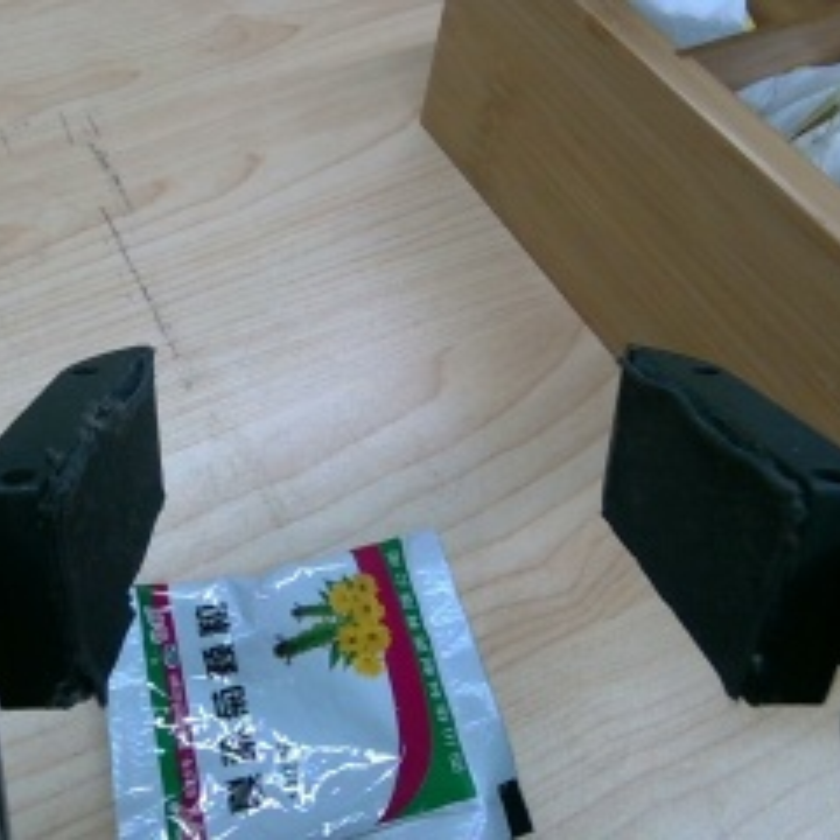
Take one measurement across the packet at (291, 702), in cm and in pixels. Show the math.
Actual size: about 8.1 cm
Endpoints: (109, 720), (489, 683)
Size in pixels = sqrt((489 - 109)^2 + (720 - 683)^2) = 382 px
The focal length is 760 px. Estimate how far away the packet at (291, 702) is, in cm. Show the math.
Distance = focal length * actual size / size in pixels = 760 * 8.1 / 382 = 16.1 cm
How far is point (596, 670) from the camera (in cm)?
17.6
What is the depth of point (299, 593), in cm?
16.7
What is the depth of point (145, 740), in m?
0.154
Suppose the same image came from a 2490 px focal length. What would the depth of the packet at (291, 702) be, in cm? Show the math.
Distance = focal length * actual size / size in pixels = 2490 * 8.1 / 382 = 52.8 cm
